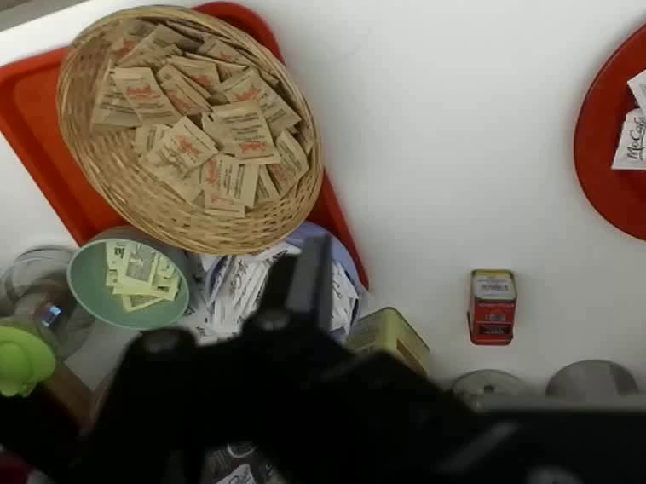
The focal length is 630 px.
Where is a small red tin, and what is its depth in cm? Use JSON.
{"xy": [493, 307], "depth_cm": 65.1}
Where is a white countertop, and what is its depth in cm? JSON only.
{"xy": [449, 141], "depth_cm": 58.9}
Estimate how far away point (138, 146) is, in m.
0.572
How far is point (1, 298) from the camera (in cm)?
70.0
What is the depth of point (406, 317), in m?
0.715
